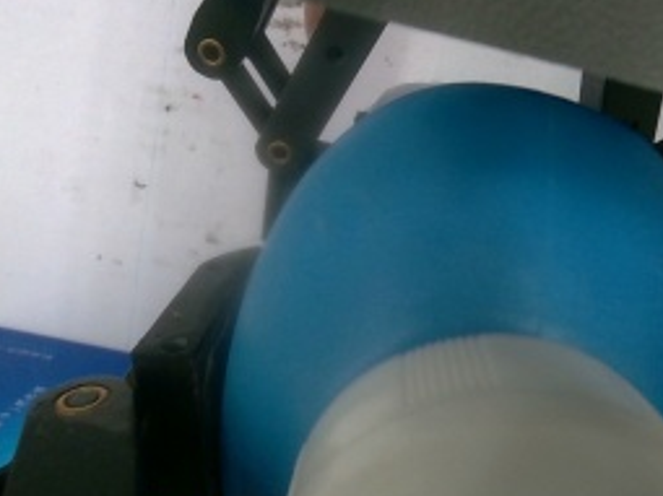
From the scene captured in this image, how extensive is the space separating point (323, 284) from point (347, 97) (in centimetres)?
25.2

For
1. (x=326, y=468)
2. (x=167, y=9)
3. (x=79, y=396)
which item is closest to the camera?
(x=326, y=468)

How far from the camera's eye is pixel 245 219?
0.33m

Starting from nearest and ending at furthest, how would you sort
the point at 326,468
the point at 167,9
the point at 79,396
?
the point at 326,468, the point at 79,396, the point at 167,9

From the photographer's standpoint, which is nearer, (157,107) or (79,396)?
(79,396)

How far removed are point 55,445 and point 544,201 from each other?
0.07 metres

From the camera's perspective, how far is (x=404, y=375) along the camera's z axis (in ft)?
0.20

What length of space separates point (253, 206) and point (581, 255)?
269 mm

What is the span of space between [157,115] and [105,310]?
11.9cm

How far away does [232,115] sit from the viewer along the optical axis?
316 mm

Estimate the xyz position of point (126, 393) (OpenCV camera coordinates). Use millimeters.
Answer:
(-27, 19, 76)

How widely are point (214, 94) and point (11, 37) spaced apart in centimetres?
11.4

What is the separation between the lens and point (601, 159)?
7.5 cm

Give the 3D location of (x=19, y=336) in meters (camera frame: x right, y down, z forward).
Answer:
(-0.182, 0.052, 0.339)

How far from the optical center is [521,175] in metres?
0.07

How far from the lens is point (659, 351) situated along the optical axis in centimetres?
6.9

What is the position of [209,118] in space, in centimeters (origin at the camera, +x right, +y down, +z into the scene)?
(-6.7, -7.2, 31.7)

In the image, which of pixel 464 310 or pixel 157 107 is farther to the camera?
pixel 157 107

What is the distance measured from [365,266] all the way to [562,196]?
27 mm

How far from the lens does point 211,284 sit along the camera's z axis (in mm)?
97

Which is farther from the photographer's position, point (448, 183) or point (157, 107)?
point (157, 107)

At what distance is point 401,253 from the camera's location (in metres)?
0.07

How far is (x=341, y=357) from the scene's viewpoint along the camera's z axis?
7.0 centimetres
